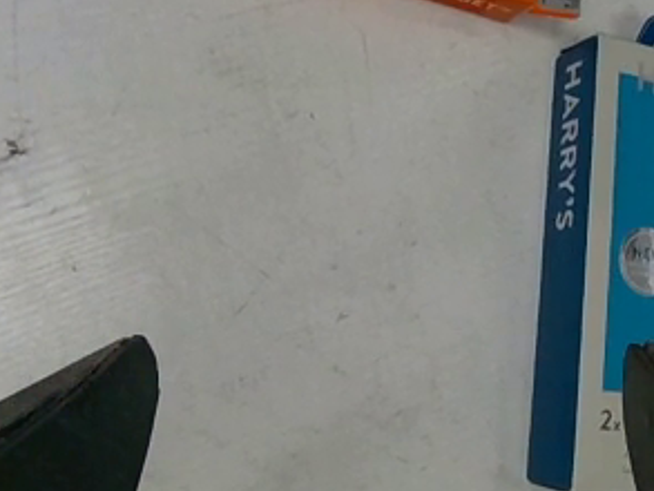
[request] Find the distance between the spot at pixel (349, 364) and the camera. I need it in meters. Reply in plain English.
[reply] In camera coordinates, the spot at pixel (349, 364) has a depth of 0.343 meters.
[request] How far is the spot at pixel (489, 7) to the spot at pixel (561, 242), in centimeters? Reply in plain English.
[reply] As the crow flies, the spot at pixel (489, 7) to the spot at pixel (561, 242) is 10.3 centimeters.
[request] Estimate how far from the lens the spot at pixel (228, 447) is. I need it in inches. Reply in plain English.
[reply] In this image, the depth of the spot at pixel (228, 447) is roughly 12.8 inches.
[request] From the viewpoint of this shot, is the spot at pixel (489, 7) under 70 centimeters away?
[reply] yes
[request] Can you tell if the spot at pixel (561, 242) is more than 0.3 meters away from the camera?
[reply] yes
